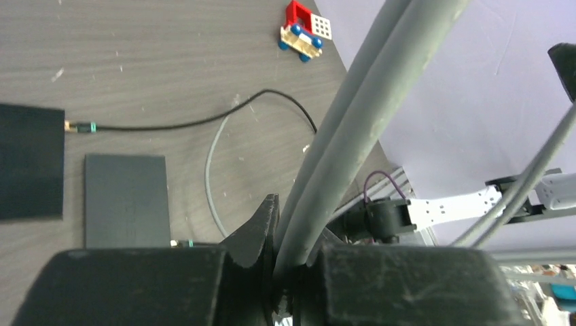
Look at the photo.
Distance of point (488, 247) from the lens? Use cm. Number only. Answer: 75.5
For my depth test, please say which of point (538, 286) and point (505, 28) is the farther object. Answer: point (538, 286)
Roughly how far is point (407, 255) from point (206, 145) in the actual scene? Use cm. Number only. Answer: 50.3
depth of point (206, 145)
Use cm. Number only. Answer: 51.0
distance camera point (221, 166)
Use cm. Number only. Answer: 51.4
